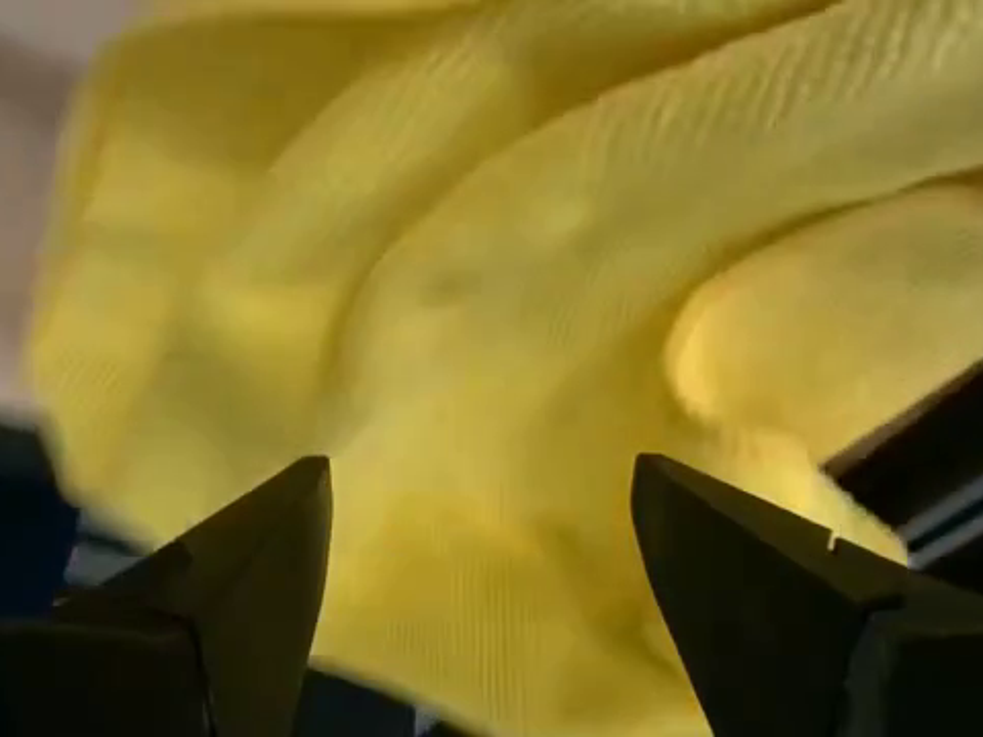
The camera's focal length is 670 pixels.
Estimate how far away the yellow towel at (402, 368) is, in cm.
15.3
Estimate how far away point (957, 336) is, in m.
0.149
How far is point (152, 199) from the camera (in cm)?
12.7
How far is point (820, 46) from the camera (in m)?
0.104
